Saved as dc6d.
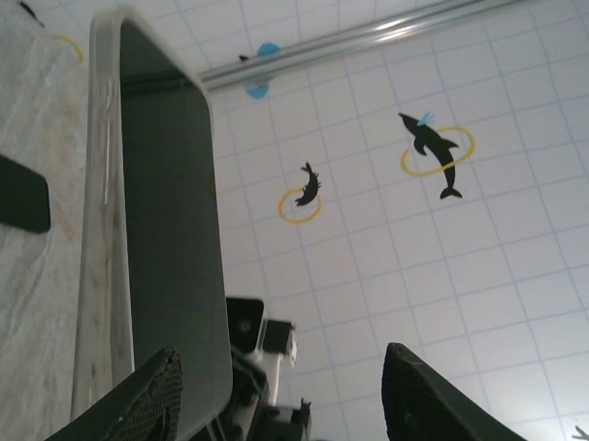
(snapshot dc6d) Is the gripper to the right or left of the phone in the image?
right
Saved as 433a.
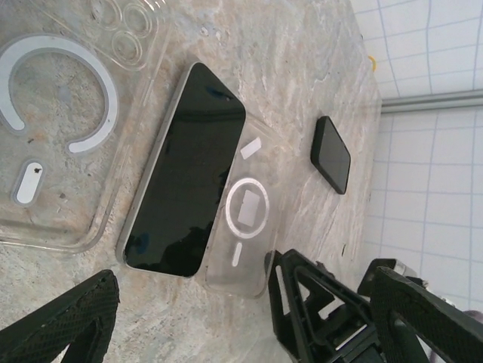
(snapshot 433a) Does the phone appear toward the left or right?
left
